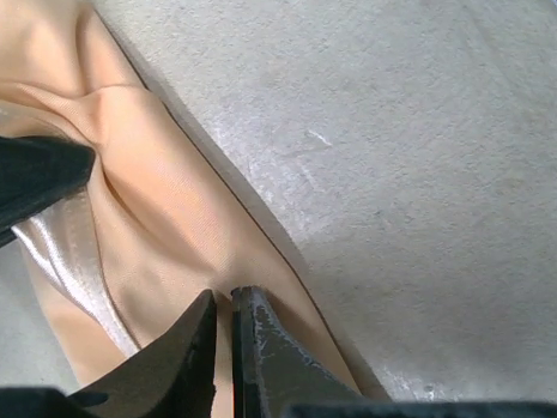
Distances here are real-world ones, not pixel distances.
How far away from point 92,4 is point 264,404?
0.487ft

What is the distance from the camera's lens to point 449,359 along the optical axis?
5.56 inches

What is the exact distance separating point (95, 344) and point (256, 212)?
74 mm

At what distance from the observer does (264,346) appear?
0.335 feet

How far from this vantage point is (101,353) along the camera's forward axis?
174mm

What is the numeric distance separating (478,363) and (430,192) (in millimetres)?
48

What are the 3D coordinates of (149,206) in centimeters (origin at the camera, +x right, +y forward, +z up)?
(-3.9, 15.5, 0.1)

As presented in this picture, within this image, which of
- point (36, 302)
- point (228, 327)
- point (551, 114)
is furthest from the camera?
point (36, 302)

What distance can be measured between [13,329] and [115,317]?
0.309 feet

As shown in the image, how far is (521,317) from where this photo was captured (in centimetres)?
13.2

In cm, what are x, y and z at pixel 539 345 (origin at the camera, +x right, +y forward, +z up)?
(6.6, 13.2, -3.5)

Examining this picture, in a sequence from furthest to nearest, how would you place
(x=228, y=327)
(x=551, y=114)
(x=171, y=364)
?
(x=228, y=327) → (x=551, y=114) → (x=171, y=364)

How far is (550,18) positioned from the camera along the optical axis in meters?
0.119

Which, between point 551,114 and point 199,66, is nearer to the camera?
point 551,114

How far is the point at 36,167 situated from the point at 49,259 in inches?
1.13

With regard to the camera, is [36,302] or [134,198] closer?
[134,198]

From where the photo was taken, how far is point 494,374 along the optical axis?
137 millimetres

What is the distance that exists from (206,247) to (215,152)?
0.031 meters

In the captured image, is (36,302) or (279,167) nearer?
(279,167)

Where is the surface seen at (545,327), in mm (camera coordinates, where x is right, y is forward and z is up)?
(67, 130, -30)

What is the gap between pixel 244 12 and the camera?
5.86 inches

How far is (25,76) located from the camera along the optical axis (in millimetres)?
155

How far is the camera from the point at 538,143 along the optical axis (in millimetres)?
125
